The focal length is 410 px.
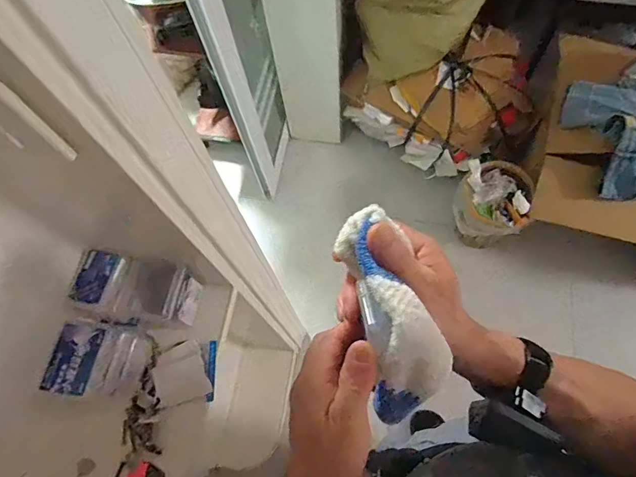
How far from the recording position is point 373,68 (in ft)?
4.950

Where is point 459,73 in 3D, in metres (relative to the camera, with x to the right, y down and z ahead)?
(0.524, -0.602, 1.476)

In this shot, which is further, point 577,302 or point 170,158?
point 577,302

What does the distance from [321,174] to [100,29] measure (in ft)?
5.342

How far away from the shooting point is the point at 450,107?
58.54 inches

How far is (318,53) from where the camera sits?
1631 mm

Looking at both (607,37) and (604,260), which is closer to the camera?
(604,260)

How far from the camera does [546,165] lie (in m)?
1.312

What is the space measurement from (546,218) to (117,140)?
1.443m

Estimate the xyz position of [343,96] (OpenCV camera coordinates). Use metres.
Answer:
(0.108, -0.549, 1.610)

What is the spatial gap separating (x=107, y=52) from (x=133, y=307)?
385mm

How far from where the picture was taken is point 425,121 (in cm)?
153.4

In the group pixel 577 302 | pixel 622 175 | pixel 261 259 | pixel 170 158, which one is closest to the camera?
pixel 170 158

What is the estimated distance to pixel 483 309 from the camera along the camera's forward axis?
5.807ft

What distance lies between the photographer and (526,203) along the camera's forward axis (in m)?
1.308

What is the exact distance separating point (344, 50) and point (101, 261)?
124.6cm

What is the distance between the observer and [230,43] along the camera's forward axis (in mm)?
1080

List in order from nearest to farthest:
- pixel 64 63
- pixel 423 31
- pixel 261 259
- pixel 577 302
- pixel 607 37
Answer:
pixel 64 63 < pixel 261 259 < pixel 423 31 < pixel 577 302 < pixel 607 37

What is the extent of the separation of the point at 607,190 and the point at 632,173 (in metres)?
0.084

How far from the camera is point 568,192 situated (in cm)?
132.0

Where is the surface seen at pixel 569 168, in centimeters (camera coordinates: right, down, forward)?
(82.4, -22.9, 127.2)

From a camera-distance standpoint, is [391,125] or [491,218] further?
[391,125]

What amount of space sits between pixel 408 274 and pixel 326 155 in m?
1.607
